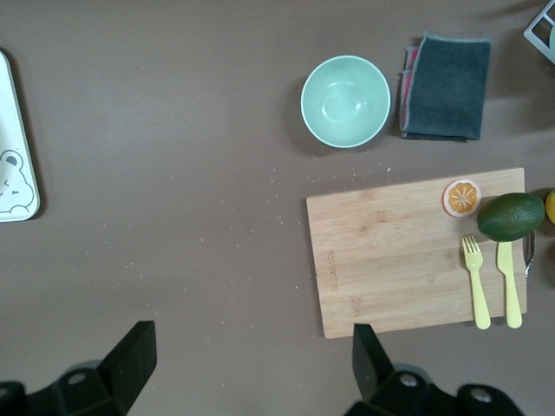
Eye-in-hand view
distance camera pixel (x=247, y=275)
(1) 0.55 meters
(2) 1.13 meters
(1) 0.55 meters

What's the camera depth reading for pixel (x=16, y=160)?
(1) 0.33 meters
(2) 0.52 meters
(2) 0.52 meters

Where along the depth axis is pixel (x=524, y=264), counting from the camera?
(1) 0.76 meters
(2) 0.52 meters
(2) 0.52 meters

Give an estimate of the distance between pixel (x=407, y=230) and pixel (x=329, y=296).
(1) 0.29 meters
(2) 0.16 meters
(2) 0.16 meters

How far into the scene is pixel (x=384, y=316), counting from the camera?
(1) 0.54 meters
(2) 0.28 meters
(1) 0.54 meters

Tell me how far it is between pixel (x=122, y=63) and pixel (x=524, y=264).
(1) 0.69 meters
(2) 0.24 meters
(3) 0.41 meters
(4) 1.17 meters
(1) 0.69 meters

Quick one: depth of pixel (x=407, y=230)?
(1) 0.52 meters
(2) 0.74 meters
(1) 0.52 meters

